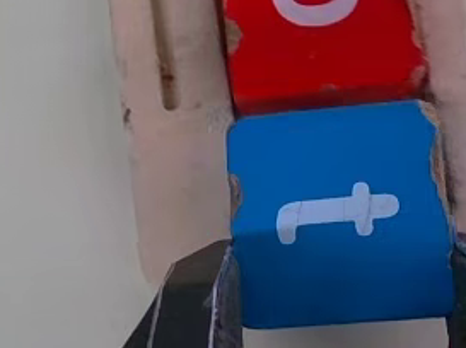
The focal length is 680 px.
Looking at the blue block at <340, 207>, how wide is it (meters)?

0.030 meters.

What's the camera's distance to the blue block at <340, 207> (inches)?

3.6 inches.

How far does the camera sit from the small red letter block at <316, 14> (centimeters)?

10.9 centimeters.

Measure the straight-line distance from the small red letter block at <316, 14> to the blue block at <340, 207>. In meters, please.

0.036 meters.

